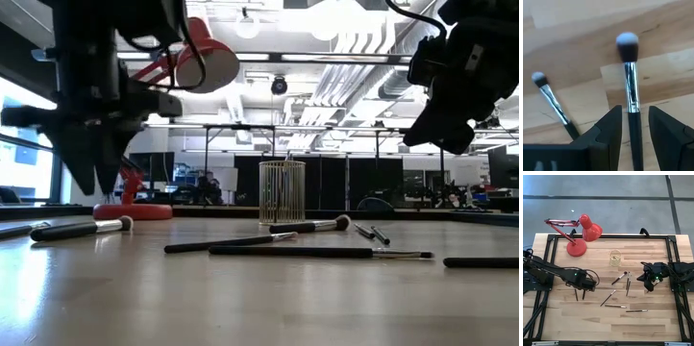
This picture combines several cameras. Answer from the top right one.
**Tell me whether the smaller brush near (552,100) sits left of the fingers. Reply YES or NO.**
YES

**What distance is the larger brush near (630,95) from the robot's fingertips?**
3 centimetres

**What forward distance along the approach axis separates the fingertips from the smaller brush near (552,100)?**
4 centimetres

